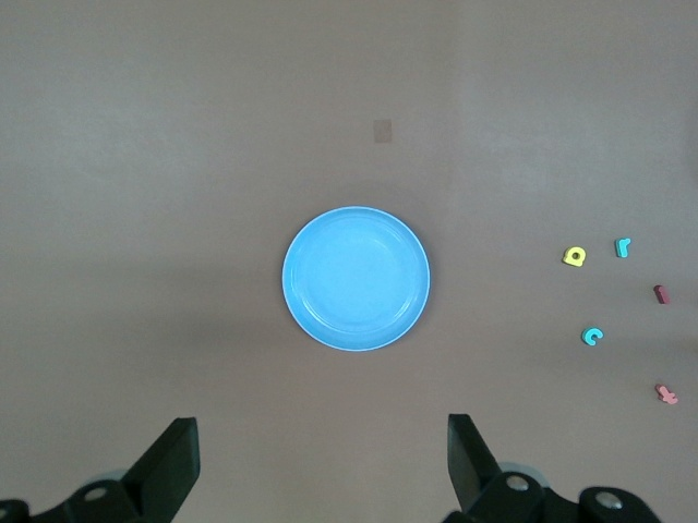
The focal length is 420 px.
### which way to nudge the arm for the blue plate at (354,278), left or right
Right

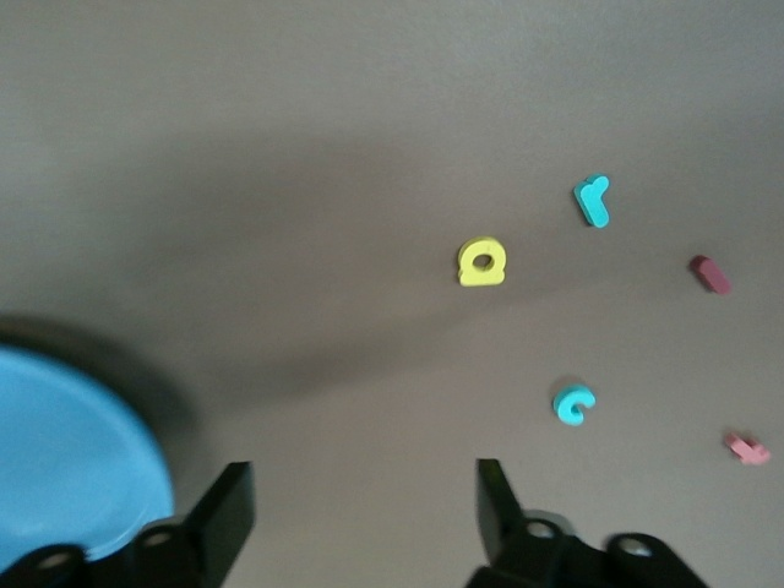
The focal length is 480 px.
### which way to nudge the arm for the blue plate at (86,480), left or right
Left

